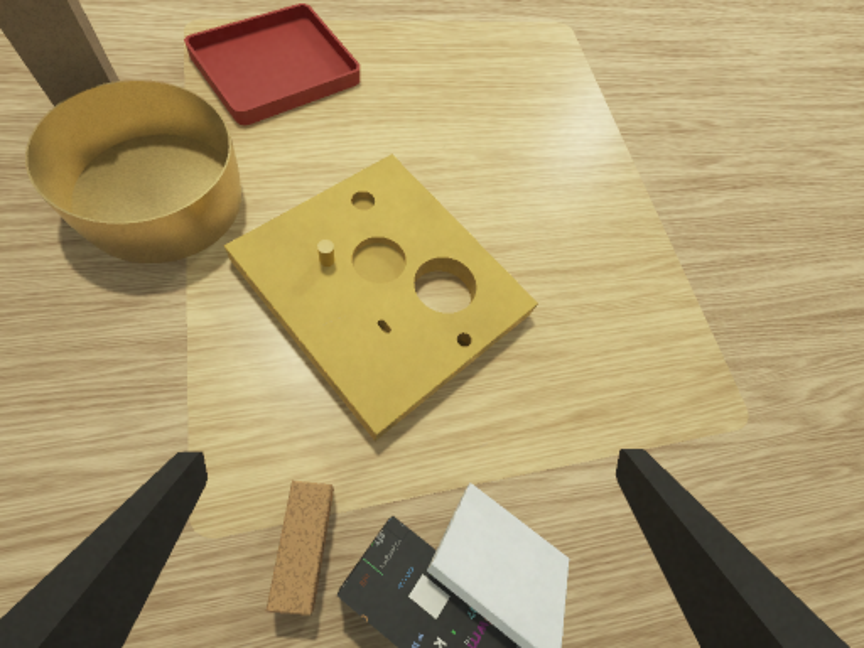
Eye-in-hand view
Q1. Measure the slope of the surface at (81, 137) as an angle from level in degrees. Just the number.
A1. 86

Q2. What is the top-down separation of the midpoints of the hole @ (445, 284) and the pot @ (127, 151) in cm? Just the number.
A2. 21.3

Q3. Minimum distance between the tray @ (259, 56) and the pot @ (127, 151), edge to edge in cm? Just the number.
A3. 3.1

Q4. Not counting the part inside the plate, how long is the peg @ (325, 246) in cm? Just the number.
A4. 1.7

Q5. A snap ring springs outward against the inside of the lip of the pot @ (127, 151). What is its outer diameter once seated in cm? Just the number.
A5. 11.4

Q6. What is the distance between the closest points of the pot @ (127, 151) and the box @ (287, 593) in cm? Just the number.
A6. 17.0

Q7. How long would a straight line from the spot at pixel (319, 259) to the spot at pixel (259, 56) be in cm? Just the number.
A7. 22.3

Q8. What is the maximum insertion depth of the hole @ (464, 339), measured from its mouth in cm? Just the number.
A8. 1.3

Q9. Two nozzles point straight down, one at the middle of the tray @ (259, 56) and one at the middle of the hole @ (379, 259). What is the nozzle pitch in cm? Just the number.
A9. 21.8

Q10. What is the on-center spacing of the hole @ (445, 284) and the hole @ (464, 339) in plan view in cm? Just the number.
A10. 4.2

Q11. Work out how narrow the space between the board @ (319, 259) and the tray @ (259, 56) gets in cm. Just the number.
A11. 9.3

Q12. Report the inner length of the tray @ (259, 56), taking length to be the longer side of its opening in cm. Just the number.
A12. 11.0

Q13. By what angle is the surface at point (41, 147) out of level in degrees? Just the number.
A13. 89

